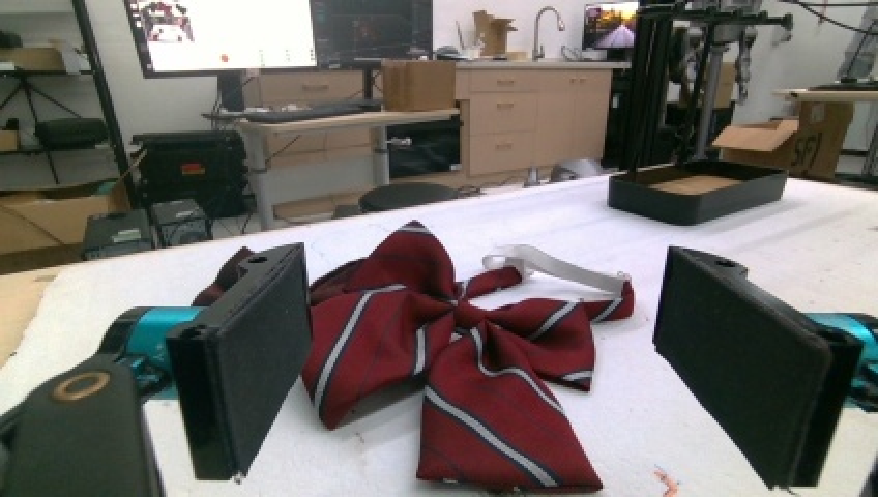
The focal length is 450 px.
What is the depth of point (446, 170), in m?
3.038
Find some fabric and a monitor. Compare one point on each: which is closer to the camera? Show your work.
Fabric: at (400, 326), depth ≈ 21.4 cm
Monitor: at (199, 36), depth ≈ 143.0 cm
Comparison: 21.4 < 143.0
Closer: fabric
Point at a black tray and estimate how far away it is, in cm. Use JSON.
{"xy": [676, 199], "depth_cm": 41.3}
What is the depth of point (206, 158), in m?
2.446
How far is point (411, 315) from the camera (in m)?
0.225
